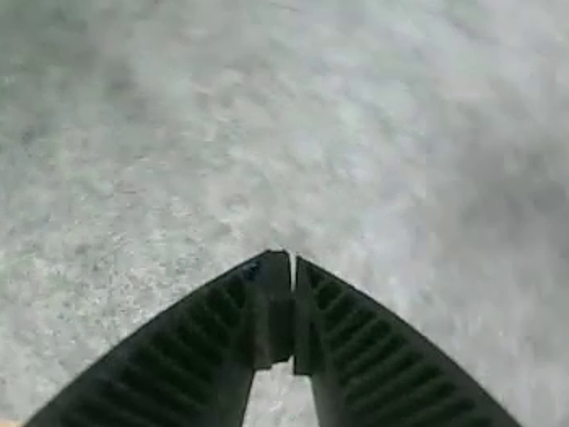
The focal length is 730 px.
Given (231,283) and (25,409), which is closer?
(231,283)

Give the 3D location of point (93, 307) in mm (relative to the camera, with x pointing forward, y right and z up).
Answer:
(218, -55, -27)

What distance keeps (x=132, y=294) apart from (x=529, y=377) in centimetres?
12.1

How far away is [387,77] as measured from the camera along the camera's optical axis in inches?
7.39

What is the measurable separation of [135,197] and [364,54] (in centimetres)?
7.4

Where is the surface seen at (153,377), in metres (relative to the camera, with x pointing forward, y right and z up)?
(0.102, -0.017, -0.022)

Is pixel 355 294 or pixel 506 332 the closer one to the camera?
pixel 355 294

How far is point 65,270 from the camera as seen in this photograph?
214 millimetres

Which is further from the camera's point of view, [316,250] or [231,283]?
[316,250]

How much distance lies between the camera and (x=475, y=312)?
21.6 cm

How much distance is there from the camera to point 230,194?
20.3 centimetres

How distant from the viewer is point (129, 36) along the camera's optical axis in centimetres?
18.6

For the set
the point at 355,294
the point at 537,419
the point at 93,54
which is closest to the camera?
the point at 355,294

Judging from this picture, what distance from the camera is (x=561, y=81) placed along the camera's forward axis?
18.6 cm

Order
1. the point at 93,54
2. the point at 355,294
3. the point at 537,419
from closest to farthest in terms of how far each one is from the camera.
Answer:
the point at 355,294 < the point at 93,54 < the point at 537,419

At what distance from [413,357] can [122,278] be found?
126mm

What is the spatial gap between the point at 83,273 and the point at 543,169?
0.132 meters

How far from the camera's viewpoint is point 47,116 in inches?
7.69

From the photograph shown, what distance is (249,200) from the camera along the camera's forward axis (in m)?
0.203

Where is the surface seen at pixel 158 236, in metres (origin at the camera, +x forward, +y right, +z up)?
(0.209, -0.035, -0.006)

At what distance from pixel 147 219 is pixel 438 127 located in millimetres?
84

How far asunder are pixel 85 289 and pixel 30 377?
1.31 inches

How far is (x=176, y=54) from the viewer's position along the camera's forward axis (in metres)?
0.188
